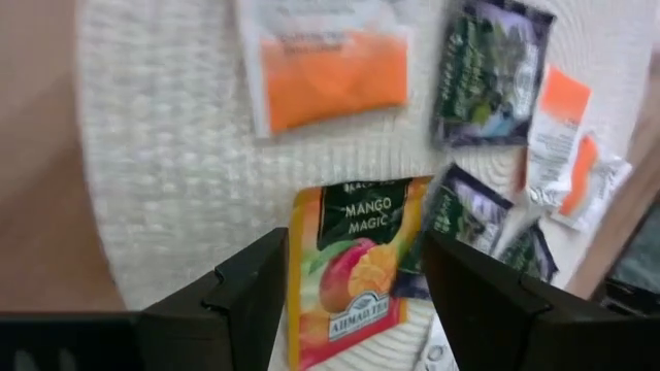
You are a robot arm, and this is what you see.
<question>Where is the orange mango tea sachet at (351,270) left-right relative to the gripper fingers, and how far?</question>
<answer>left 0.3 centimeters</answer>
<question>How far forward must the end effector still travel before its fingertips come level with the orange mango tea sachet at (351,270)?
A: 2.1 centimeters B: 9.9 centimeters C: 4.5 centimeters</question>
<answer>A</answer>
